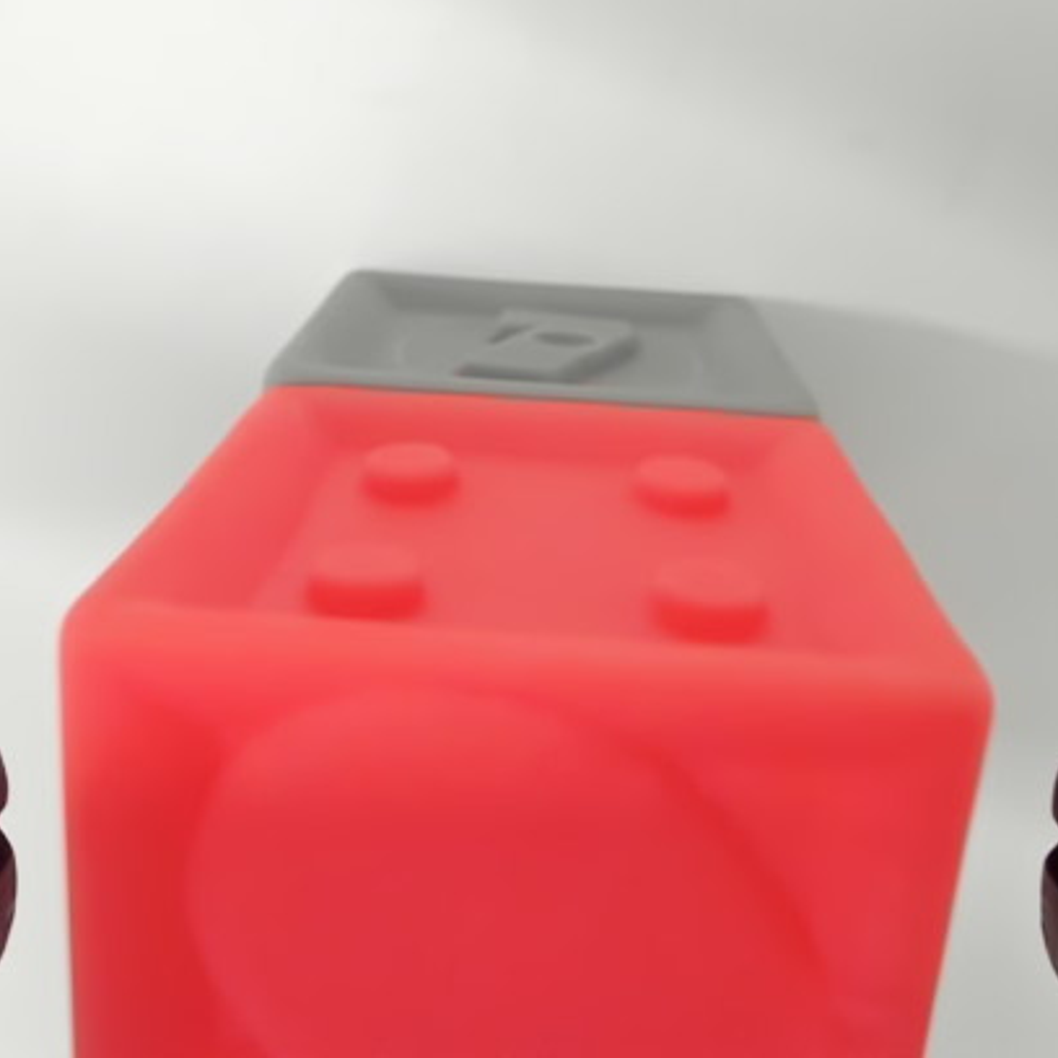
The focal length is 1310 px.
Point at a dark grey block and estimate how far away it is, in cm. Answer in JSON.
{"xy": [423, 333], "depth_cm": 15.8}
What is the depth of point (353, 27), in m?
0.169
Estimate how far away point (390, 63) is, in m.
0.170
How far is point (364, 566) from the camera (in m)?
0.086
